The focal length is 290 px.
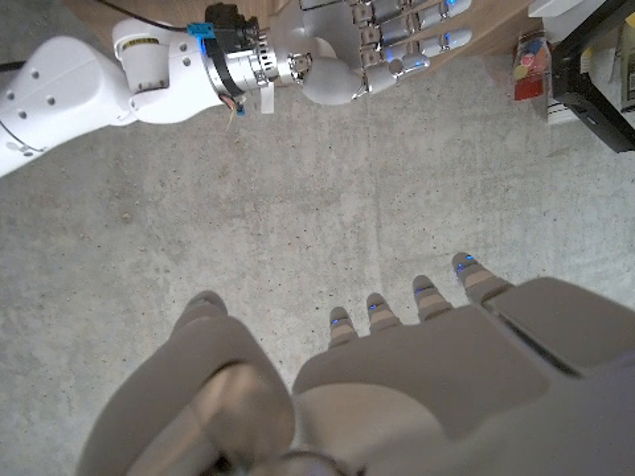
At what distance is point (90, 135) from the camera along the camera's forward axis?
73.0 centimetres

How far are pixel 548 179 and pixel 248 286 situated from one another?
1058mm

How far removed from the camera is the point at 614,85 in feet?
3.130

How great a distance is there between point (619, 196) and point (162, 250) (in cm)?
158.1

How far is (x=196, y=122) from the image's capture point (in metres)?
0.769

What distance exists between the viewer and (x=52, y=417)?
777mm

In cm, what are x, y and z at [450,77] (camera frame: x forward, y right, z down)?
(88.6, 40.1, -44.1)

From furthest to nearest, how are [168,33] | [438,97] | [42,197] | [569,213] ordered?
[569,213] → [438,97] → [42,197] → [168,33]

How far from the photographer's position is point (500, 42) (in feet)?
2.615

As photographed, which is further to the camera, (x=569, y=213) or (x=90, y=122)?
(x=569, y=213)

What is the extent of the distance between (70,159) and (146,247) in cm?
24.8

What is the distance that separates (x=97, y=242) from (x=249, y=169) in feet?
1.356

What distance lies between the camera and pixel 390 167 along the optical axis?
87.8cm

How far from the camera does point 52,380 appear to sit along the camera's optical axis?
768mm

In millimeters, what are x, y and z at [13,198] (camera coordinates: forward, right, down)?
(720, -712, -83)

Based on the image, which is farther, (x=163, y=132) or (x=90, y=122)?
(x=163, y=132)

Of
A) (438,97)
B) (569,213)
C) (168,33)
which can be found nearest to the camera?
(168,33)

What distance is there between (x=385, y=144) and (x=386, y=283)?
0.386 m

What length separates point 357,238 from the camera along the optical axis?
0.876 metres

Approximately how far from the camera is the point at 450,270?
952 mm

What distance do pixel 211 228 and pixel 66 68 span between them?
19.53 inches

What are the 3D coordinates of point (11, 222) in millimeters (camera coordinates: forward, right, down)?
(724, -725, -31)

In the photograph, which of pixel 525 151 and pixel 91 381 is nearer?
pixel 91 381
